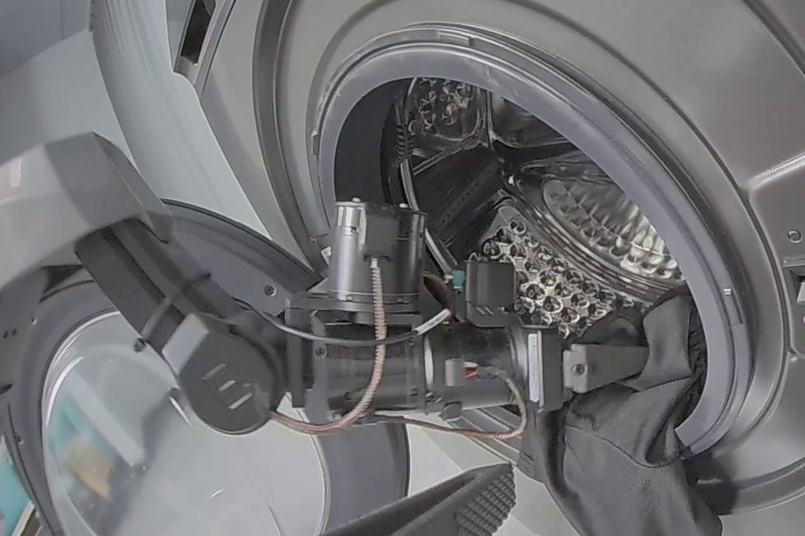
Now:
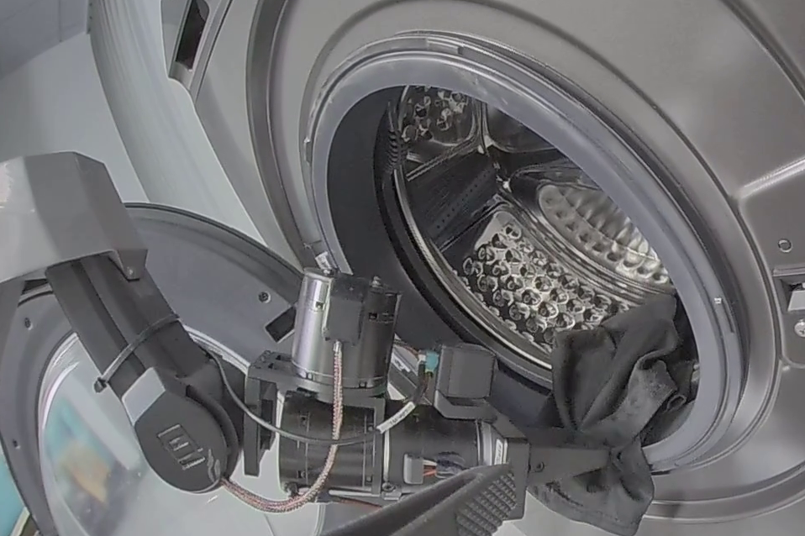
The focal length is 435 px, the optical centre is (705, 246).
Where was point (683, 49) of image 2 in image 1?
[694, 41]
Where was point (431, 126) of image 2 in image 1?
[436, 121]
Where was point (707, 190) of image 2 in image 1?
[717, 181]
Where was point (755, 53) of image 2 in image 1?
[765, 45]
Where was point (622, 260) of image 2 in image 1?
[626, 255]
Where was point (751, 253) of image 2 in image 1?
[761, 243]
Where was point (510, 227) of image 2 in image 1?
[515, 222]
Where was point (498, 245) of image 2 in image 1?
[503, 240]
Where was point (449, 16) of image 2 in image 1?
[459, 8]
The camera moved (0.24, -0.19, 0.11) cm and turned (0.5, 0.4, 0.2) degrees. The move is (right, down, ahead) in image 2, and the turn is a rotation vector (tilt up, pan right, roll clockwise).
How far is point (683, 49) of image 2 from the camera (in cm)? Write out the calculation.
Match in image 1: (694, 41)
Lens distortion: too large to triangulate
Depth ≈ 13.5 cm
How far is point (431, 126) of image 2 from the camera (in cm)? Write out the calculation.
Match in image 1: (436, 121)
Lens distortion: too large to triangulate
Depth ≈ 47.8 cm
